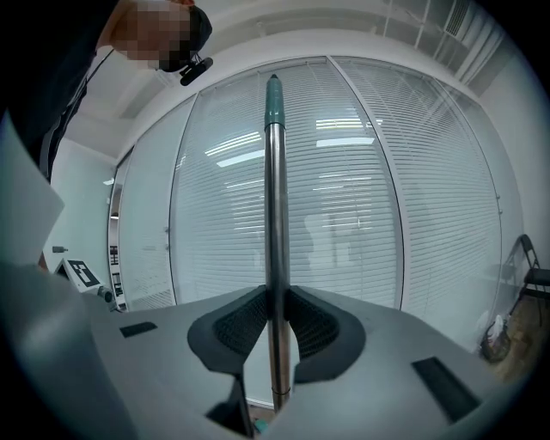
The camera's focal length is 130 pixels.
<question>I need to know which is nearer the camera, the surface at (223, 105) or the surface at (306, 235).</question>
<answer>The surface at (306, 235).</answer>
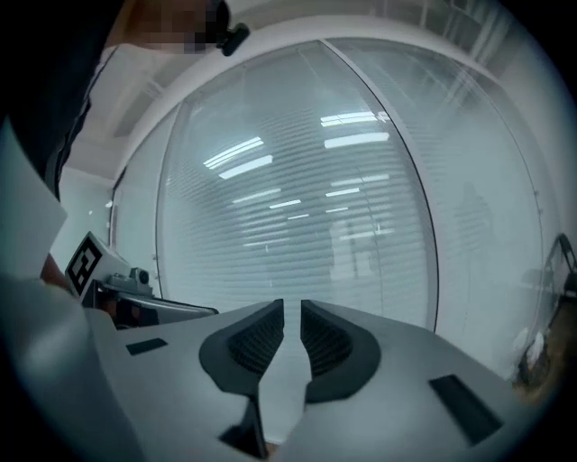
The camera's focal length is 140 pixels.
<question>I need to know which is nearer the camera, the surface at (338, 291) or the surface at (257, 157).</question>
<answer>The surface at (338, 291).</answer>
